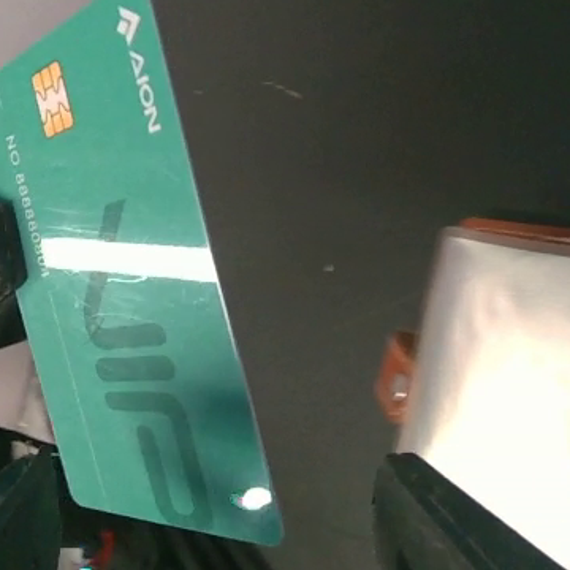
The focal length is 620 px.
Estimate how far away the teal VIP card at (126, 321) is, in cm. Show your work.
Physical span ≈ 8.4 cm
Opposite edges: (54, 32), (178, 527)
Span in pixels = √((178 − 54)² + (527 − 32)²) = 510 px
Depth = focal length × physical span ÷ span in pixels = 620 × 8.4 ÷ 510 = 10.2 cm
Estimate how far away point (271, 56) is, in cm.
36.0
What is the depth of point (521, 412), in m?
0.178
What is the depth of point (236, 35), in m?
0.403
